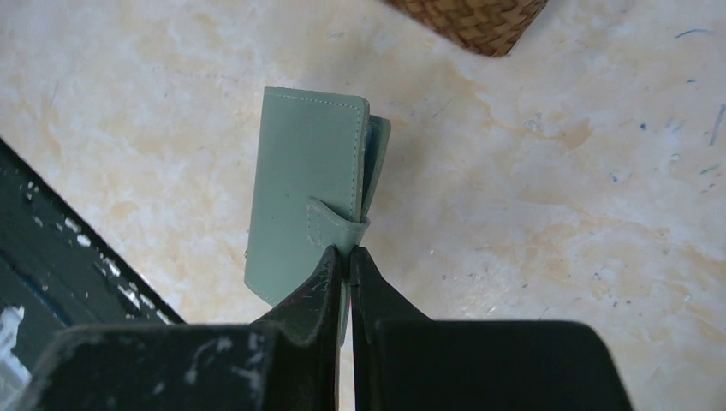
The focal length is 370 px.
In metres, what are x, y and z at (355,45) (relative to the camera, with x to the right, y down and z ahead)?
(-0.005, -0.108, 0.245)

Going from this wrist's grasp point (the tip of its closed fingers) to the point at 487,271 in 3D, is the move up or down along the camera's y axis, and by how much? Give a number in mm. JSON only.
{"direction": "down", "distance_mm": 20}

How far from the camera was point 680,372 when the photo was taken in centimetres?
22.2

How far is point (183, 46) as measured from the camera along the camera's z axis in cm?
26.6

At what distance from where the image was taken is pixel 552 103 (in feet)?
0.744

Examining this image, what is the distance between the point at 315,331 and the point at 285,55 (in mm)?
228

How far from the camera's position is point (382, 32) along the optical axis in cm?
24.2

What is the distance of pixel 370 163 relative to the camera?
0.468 feet

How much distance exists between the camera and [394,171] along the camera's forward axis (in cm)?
24.5

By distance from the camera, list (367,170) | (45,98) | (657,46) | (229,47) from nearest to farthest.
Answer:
(367,170) < (657,46) < (229,47) < (45,98)

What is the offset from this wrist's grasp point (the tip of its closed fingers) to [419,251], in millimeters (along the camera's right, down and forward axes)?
(41, 8, 95)

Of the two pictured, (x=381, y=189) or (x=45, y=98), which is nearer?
(x=381, y=189)

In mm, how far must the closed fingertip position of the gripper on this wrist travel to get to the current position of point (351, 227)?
19

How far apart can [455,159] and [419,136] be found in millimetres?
27

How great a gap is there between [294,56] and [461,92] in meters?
0.114

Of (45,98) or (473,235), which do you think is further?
(45,98)

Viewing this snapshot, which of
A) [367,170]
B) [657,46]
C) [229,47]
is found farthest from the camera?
[229,47]

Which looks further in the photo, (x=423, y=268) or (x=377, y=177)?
(x=423, y=268)

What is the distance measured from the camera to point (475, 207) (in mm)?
237

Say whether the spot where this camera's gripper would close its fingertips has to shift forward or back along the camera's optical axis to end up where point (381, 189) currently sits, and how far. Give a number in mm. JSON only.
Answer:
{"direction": "forward", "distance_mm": 98}

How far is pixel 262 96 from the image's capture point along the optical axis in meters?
0.257

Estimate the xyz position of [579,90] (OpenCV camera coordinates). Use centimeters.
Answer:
(13.2, -7.2, 22.4)

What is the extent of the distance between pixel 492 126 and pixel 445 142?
0.101 ft

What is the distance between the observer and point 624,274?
22.4cm

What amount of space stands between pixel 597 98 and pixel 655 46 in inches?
1.69

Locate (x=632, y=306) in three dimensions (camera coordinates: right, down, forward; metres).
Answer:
(0.165, 0.061, 0.224)

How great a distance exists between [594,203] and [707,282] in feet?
0.258
